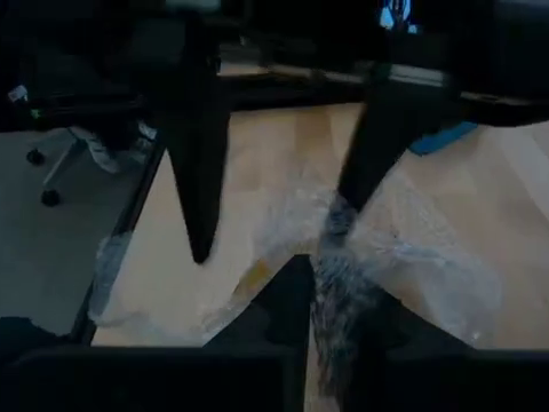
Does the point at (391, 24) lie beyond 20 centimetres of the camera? no
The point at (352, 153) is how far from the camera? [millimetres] 128 millimetres
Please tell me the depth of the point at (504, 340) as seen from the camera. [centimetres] 24.7 centimetres
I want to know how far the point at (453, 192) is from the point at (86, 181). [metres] 1.680 metres
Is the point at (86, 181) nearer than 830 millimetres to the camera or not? no
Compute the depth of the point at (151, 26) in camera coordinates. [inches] 5.0 inches
